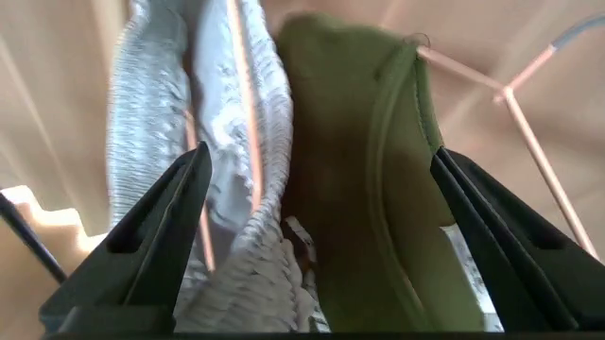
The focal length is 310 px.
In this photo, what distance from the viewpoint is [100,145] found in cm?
57.2

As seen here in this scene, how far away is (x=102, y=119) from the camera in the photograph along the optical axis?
492 millimetres
